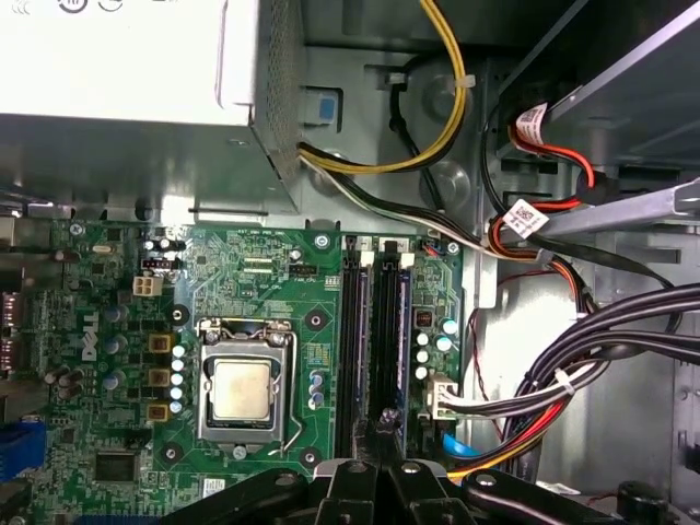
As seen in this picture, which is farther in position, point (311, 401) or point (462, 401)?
point (311, 401)

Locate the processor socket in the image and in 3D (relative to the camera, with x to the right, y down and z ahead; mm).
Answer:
(242, 391), at (-56, 65, 230)

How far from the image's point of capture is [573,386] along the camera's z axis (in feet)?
0.607

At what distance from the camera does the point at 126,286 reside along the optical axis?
0.766 feet

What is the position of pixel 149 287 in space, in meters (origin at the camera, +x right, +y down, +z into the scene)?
(-0.103, 0.010, 0.223)

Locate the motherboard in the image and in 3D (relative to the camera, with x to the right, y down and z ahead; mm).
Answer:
(273, 317), at (-41, 27, 237)

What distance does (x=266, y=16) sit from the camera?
4.22 inches

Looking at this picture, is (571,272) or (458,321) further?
(458,321)

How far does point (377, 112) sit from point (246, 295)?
0.129 metres

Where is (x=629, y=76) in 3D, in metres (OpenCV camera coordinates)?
(0.094, -0.064, 0.143)

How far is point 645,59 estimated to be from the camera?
13.2cm

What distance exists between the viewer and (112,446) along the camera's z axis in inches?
9.11

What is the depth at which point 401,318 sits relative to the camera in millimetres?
221

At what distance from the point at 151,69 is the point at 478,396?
228 mm

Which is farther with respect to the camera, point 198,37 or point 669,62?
point 669,62

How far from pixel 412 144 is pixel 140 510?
0.251m

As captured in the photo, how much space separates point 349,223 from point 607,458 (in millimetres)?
212

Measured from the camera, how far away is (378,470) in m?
0.114

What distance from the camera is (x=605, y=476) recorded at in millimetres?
261
